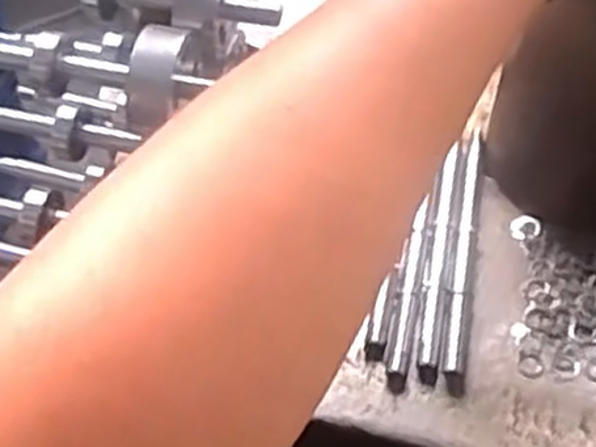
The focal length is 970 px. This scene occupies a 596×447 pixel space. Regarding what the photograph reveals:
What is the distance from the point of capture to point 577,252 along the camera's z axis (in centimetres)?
54.8

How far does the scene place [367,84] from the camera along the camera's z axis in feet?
0.94

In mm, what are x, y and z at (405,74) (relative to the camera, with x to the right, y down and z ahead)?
(33, -45, 293)

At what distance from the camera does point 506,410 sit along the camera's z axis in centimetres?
50.7

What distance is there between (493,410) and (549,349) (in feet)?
0.16

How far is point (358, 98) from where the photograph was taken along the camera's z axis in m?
0.28

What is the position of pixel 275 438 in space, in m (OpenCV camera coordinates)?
(-0.006, 0.062, 0.281)

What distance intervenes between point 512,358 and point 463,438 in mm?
53

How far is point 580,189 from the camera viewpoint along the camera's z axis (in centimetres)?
53.6

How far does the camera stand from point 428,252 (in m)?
0.54

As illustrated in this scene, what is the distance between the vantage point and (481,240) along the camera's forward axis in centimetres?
55.6

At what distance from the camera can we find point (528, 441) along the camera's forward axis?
1.635ft

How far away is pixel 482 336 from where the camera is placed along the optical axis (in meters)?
0.53

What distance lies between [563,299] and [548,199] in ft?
0.19

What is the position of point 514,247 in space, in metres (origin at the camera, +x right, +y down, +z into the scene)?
(0.124, 0.013, 0.554)

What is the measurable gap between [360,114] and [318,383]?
0.08 metres

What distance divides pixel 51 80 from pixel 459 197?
242 mm
